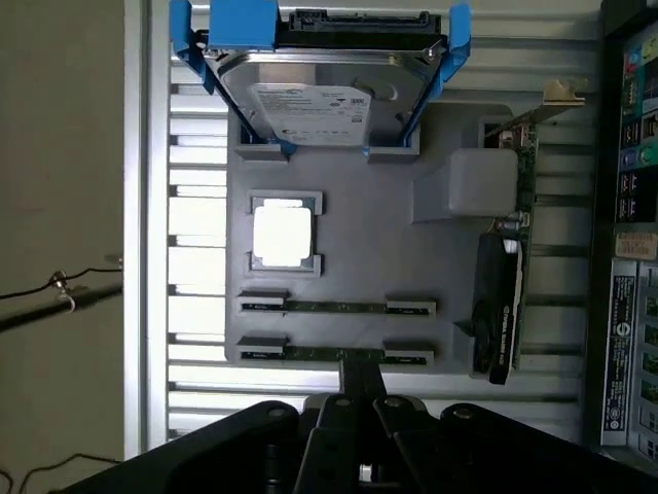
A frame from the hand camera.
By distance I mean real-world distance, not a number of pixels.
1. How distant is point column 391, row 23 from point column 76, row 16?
136 centimetres.
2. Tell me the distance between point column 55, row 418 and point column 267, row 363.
122 centimetres.
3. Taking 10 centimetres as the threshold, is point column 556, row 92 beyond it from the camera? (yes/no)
Yes.
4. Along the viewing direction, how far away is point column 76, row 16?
114 centimetres.
